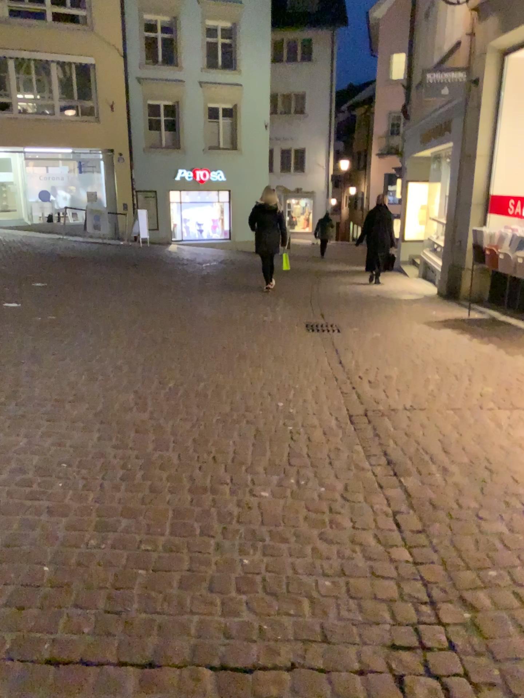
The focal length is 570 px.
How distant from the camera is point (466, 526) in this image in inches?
94.3

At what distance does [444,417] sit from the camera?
3527 millimetres

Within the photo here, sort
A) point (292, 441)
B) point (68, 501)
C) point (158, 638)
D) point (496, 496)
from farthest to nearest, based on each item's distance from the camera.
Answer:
point (292, 441), point (496, 496), point (68, 501), point (158, 638)

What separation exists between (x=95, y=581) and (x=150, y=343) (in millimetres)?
3136

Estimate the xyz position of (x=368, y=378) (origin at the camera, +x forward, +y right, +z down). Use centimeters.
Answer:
(427, 80, 28)

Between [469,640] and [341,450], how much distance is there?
1.36 m

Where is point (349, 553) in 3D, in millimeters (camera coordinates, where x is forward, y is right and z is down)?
(2201, 339, 813)

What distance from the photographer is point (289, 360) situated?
472 centimetres

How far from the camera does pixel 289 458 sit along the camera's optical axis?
2967mm

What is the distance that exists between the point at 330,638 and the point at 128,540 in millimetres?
854

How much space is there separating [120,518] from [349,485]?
1064mm

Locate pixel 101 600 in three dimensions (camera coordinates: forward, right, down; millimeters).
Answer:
(1870, -520, 842)

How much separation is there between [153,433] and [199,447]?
303mm

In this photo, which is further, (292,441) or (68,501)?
(292,441)

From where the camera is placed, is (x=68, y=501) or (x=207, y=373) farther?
(x=207, y=373)

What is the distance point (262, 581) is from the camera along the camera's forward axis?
6.61 ft

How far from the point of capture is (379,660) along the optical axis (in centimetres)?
168

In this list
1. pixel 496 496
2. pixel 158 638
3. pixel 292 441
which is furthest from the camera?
pixel 292 441

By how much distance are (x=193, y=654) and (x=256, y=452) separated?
1.39 meters

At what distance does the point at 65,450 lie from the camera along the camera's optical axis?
2.92m

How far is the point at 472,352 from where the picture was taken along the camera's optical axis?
16.3 ft

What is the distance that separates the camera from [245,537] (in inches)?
89.2
